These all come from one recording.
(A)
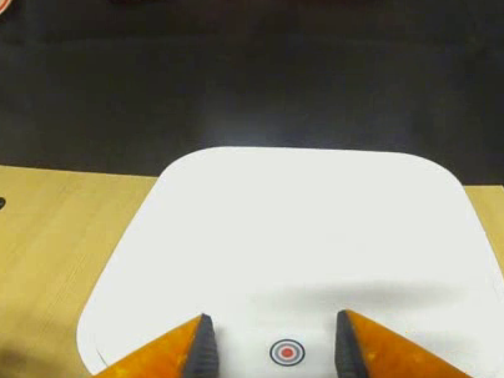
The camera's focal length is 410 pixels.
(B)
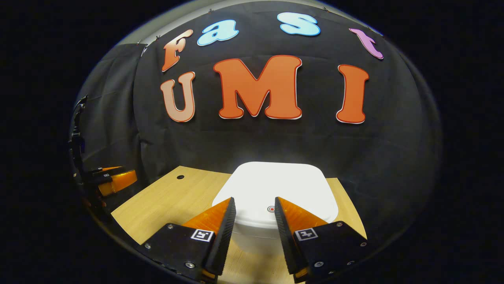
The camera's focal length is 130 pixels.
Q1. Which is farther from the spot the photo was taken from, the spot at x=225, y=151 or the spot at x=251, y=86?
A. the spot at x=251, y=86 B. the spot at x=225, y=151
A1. B. the spot at x=225, y=151

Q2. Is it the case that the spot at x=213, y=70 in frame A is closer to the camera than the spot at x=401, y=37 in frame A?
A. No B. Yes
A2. A. No

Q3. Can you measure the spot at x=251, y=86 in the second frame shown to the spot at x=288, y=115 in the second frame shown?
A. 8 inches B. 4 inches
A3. A. 8 inches

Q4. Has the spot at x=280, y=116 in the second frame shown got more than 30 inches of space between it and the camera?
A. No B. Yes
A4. A. No

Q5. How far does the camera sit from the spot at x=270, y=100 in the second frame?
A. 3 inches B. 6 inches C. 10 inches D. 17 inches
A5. D. 17 inches

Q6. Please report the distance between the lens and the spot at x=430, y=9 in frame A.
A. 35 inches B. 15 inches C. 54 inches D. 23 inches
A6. B. 15 inches

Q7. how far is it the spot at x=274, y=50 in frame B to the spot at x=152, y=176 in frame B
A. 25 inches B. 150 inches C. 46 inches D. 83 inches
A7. C. 46 inches

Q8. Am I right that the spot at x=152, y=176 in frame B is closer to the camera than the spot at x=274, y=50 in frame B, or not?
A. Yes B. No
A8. B. No

